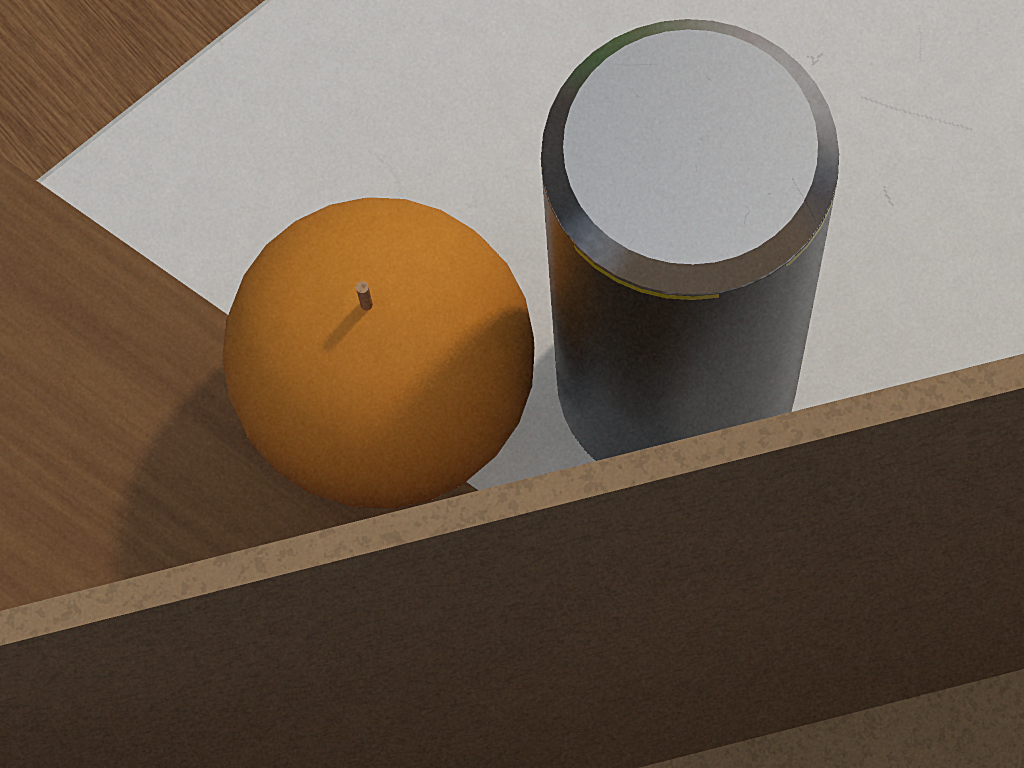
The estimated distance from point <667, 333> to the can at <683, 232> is three centimetres.
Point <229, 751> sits forty-seven centimetres from the camera.
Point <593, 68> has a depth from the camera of forty-nine centimetres.
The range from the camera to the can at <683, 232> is forty-eight centimetres.
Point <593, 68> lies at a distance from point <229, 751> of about fourteen centimetres.
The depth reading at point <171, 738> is forty-five centimetres.
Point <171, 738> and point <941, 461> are fourteen centimetres apart.
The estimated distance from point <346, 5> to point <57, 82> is sixty-nine centimetres.
